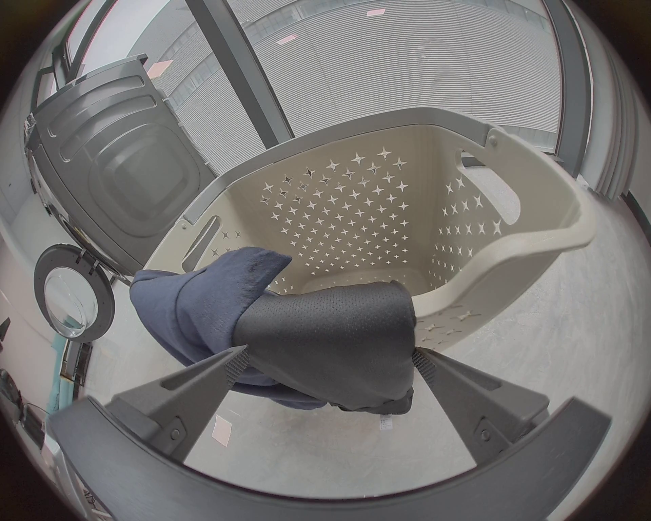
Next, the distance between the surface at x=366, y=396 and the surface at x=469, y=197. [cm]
23.6 cm
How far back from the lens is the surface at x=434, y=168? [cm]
20.6 cm
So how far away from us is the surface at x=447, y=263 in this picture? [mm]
246 mm
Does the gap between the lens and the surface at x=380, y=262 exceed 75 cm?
No
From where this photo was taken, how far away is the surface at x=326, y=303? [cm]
8.4 cm
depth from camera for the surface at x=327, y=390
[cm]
12.2 cm
